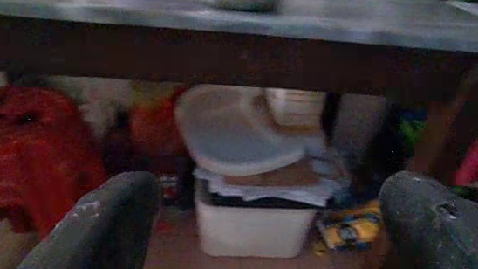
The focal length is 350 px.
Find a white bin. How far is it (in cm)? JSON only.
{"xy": [232, 231], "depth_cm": 94.8}
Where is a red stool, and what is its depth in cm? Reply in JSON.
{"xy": [34, 162], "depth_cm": 59.1}
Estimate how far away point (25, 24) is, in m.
0.402
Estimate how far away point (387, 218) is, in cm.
9.6
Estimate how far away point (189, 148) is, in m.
0.944
